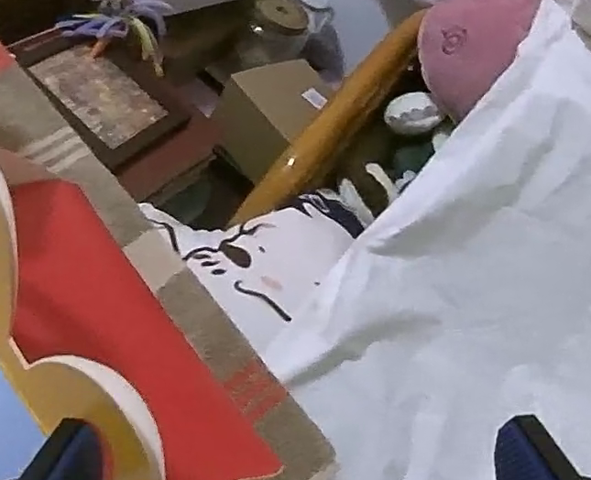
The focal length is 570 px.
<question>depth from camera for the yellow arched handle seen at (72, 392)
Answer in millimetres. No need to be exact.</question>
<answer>Around 115 mm.</answer>
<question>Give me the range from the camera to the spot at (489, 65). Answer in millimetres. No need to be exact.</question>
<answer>Around 493 mm.</answer>
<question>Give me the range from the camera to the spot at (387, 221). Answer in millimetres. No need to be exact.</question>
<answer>Around 454 mm.</answer>
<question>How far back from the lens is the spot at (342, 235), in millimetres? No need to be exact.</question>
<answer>Around 484 mm.</answer>
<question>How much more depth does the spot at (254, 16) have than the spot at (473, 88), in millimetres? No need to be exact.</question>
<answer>Around 264 mm.</answer>
